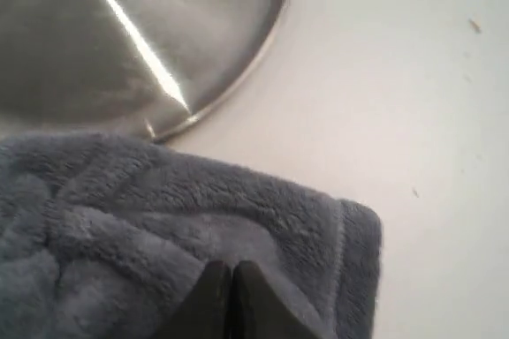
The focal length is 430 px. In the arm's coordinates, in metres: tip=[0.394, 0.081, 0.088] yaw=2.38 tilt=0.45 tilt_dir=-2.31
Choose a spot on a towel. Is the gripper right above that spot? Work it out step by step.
Towel: pixel (120, 239)
Spot straight below the gripper: (226, 279)
Offset right in the image: about -0.044 m
Offset up in the image: about 0.020 m
Image right, in the arm's axes = (cos(yaw), sin(yaw)) = (cos(2.38), sin(2.38)) = (-0.724, 0.690)
Image up, in the arm's axes = (-sin(yaw), cos(yaw)) = (-0.690, -0.724)
Move = offset right * image right + offset up * image up = -0.044 * (-0.724, 0.690) + 0.020 * (-0.690, -0.724) = (0.018, -0.045) m
New position = tip + move = (0.394, 0.081) + (0.018, -0.045) = (0.412, 0.036) m
Distance to move = sqrt(0.018^2 + (-0.045)^2) = 0.048 m
Lined up (within 0.02 m)? 0.048 >= 0.02, so no
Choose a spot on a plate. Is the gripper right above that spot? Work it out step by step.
Plate: pixel (77, 63)
Spot straight below the gripper: (226, 279)
Offset right in the image: about -0.085 m
Offset up in the image: about 0.115 m
Image right, in the arm's axes = (cos(yaw), sin(yaw)) = (cos(2.38), sin(2.38)) = (-0.724, 0.690)
Image up, in the arm's axes = (-sin(yaw), cos(yaw)) = (-0.690, -0.724)
Move = offset right * image right + offset up * image up = -0.085 * (-0.724, 0.690) + 0.115 * (-0.690, -0.724) = (-0.018, -0.142) m
New position = tip + move = (0.394, 0.081) + (-0.018, -0.142) = (0.376, -0.061) m
Distance to move = sqrt((-0.018)^2 + (-0.142)^2) = 0.143 m
Lined up (within 0.02 m)? 0.143 >= 0.02, so no
